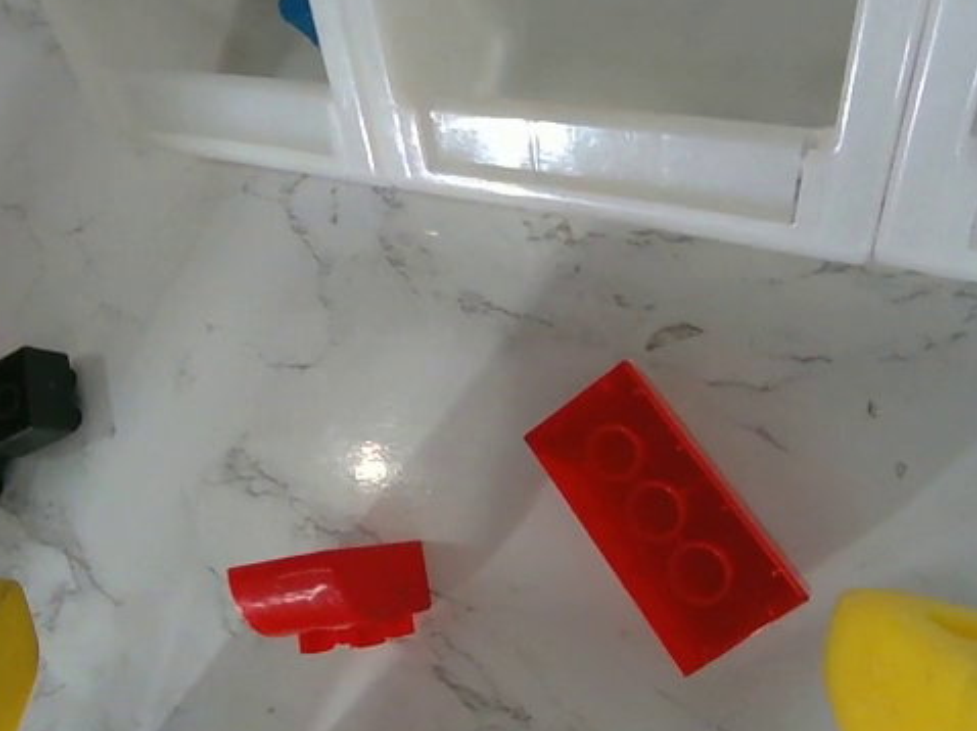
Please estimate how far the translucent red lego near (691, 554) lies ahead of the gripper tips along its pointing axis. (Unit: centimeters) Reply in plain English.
Along where the gripper points, the separation between its tips and the translucent red lego near (691, 554) is 7.1 centimetres.
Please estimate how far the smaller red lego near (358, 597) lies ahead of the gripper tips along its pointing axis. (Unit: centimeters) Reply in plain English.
Along where the gripper points, the separation between its tips and the smaller red lego near (358, 597) is 7.8 centimetres.
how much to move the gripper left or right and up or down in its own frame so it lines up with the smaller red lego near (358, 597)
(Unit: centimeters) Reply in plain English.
The alignment correction needed for the smaller red lego near (358, 597) in the tool frame is 1.7 centimetres left and 7.1 centimetres down.
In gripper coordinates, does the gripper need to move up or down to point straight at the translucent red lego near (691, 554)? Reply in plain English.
For pointing at the translucent red lego near (691, 554), the required vertical shift in the tool frame is down.
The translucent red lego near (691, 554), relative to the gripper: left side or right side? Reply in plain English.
The translucent red lego near (691, 554) is positioned to the gripper's right.
